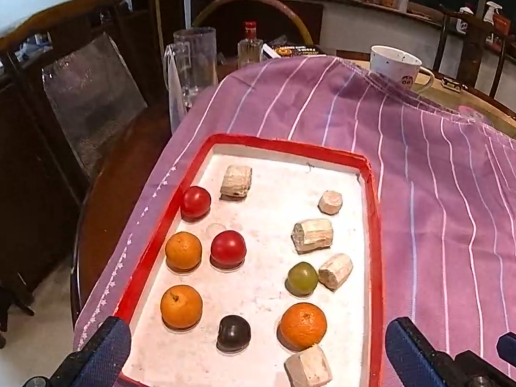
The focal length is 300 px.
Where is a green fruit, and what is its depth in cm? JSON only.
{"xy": [302, 278], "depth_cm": 24.9}
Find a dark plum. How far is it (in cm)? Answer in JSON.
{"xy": [233, 332], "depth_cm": 21.7}
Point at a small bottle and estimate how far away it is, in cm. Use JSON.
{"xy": [250, 44], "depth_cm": 58.8}
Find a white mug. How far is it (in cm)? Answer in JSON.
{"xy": [398, 66], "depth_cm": 43.9}
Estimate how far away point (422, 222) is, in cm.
31.2
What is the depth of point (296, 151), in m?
0.366
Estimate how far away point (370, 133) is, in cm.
40.7
